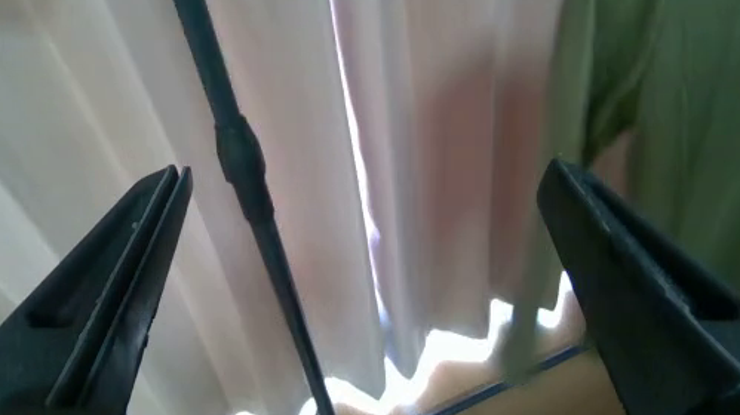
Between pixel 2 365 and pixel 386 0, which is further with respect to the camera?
pixel 386 0

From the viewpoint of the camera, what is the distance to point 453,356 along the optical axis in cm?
108.4

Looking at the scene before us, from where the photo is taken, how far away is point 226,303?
712 mm

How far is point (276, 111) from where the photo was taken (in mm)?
569

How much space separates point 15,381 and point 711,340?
0.133 metres

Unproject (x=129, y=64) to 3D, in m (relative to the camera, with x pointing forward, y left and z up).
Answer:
(0.439, 0.227, 0.135)

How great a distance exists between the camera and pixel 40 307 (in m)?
0.098

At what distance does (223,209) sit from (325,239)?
16.6 cm

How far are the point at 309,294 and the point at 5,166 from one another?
0.496 m

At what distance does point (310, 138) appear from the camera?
590mm

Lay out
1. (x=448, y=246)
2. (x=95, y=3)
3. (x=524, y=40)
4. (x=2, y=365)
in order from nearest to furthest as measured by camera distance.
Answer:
(x=2, y=365) → (x=95, y=3) → (x=524, y=40) → (x=448, y=246)

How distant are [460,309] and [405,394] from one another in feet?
0.702

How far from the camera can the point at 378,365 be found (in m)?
0.973

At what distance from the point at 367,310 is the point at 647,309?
74.2 cm

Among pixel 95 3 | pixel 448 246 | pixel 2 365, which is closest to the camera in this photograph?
pixel 2 365

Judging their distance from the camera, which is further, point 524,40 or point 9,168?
point 524,40

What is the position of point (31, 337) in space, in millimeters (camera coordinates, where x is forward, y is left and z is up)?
(92, 68, -26)

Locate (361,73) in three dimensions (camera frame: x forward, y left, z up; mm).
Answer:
(546, 12, 151)

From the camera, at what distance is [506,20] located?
2.010 feet

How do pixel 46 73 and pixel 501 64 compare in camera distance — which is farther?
pixel 501 64

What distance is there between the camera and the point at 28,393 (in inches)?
3.23

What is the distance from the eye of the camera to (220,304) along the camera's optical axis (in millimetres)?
720

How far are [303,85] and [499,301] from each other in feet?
2.249
